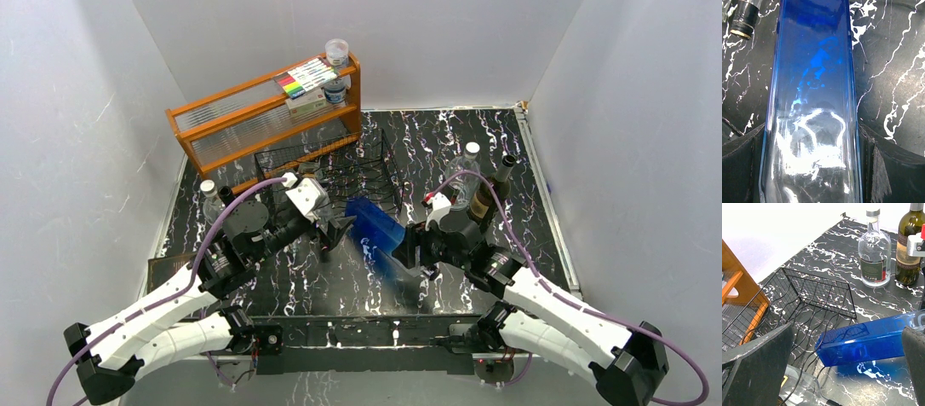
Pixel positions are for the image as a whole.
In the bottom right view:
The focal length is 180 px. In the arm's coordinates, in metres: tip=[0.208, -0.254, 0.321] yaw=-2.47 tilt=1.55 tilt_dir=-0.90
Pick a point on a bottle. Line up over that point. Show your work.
Bottle: pixel (871, 338)
Spot straight below the gripper: (864, 403)
Offset right in the image ≈ 0.023 m
Offset up in the image ≈ 0.082 m
Image right, in the arm's axes = (cos(yaw), sin(yaw)) = (cos(-2.47), sin(-2.47)) = (-0.783, -0.622)
Image up, in the arm's axes = (-sin(yaw), cos(yaw)) = (0.622, -0.783)
Move = offset right × image right + offset up × image up = 0.023 × (-0.783, -0.622) + 0.082 × (0.622, -0.783) = (0.033, -0.079) m
Goal = tip + move = (0.208, -0.254) + (0.033, -0.079) = (0.241, -0.333) m
Distance to move = √(0.033² + (-0.079)²) = 0.086 m
Lined up before moving (within 0.02 m)? 0.086 ≥ 0.02, so no
